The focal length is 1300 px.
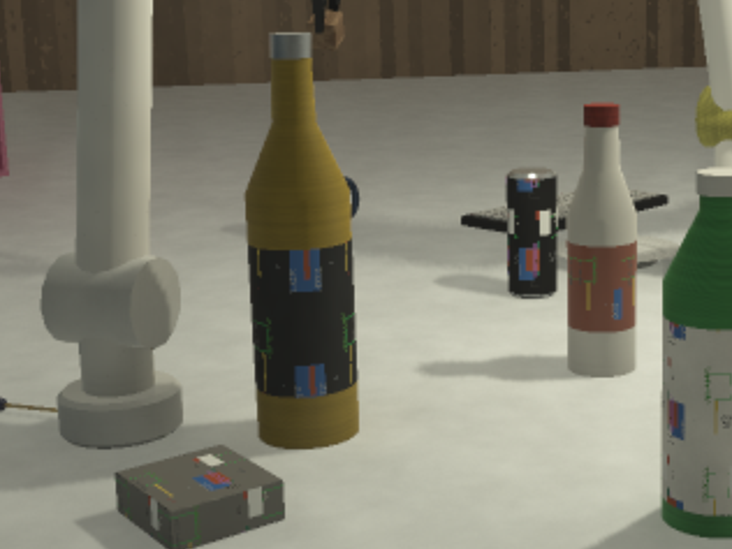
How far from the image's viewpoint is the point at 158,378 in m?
1.045

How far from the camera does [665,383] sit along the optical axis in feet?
2.592

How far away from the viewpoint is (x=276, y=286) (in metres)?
0.949

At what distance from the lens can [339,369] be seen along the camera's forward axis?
0.970 meters

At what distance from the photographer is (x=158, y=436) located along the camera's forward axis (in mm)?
1008

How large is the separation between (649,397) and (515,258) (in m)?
0.346

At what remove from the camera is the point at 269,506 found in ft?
2.776

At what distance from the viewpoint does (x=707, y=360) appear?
2.490ft

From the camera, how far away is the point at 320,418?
97.1 cm

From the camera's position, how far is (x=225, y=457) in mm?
891

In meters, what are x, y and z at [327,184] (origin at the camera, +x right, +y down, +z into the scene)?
(-0.027, -0.065, 0.941)

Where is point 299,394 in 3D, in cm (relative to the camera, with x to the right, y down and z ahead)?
(-4.7, 8.8, 96.5)

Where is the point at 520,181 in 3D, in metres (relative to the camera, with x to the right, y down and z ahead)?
(0.159, -0.096, 1.336)
